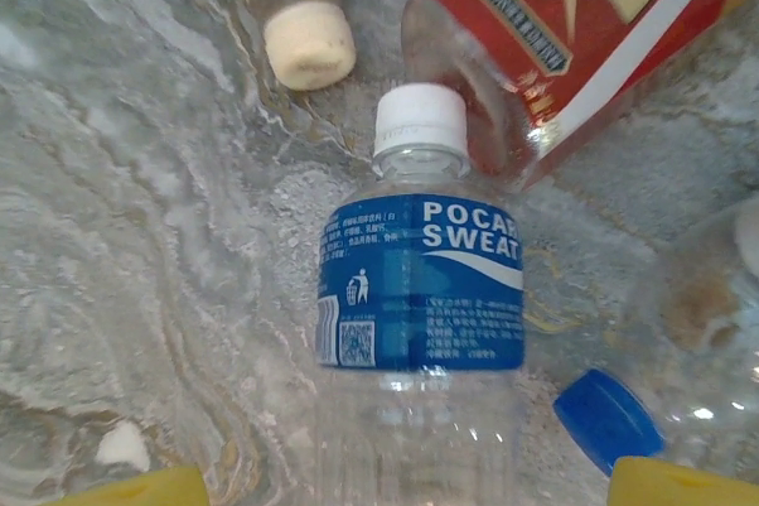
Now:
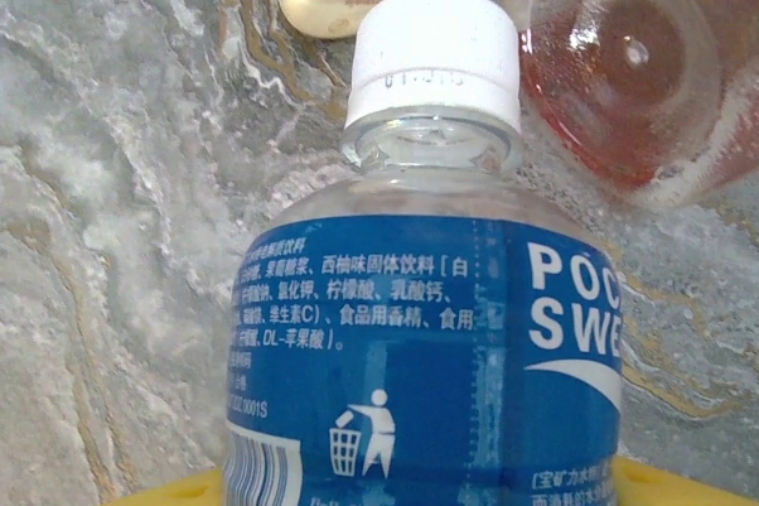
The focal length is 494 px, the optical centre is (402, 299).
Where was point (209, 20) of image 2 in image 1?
[237, 82]
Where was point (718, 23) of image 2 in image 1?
[485, 89]
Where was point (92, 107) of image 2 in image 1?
[169, 140]
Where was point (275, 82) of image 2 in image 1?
[277, 119]
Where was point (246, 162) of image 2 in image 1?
[259, 170]
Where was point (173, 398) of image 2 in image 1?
[215, 313]
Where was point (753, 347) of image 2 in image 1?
[594, 285]
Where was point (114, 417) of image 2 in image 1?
[182, 324]
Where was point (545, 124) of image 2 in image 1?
hidden
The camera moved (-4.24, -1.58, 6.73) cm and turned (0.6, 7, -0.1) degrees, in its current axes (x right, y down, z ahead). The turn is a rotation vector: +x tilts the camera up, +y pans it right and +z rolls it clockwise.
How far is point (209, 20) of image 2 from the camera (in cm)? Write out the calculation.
Same point in image 1: (237, 82)
Lens distortion: small
Corrected for the turn = (237, 82) rotated by (-0.6, -7, 0.1) degrees = (168, 77)
Parallax in y = 77 - 20 = 57 px
Pixels from centre = 77 - 299 = -222 px
Depth = (focal length * move down - pixels from centre * move ahead) / parallax = (494 * (-1.58) - (-222) * 6.73) / 57 = (-780.52 - (-1494.06)) / 57 = 713.54 / 57 = 12.5 cm
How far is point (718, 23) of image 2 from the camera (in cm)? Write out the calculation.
Same point in image 1: (485, 89)
Lens distortion: small
Corrected for the turn = (485, 89) rotated by (-0.6, -7, 0.1) degrees = (424, 98)
Parallax in x = 424 - 718 = -294 px
Pixels from centre = 424 - 402 = 22 px
Depth = (focal length * move right - pixels from centre * move ahead) / parallax = (494 * (-4.24) - 22 * 6.73) / (-294) = (-2094.56 - 148.06) / (-294) = -2242.62 / (-294) = 7.6 cm
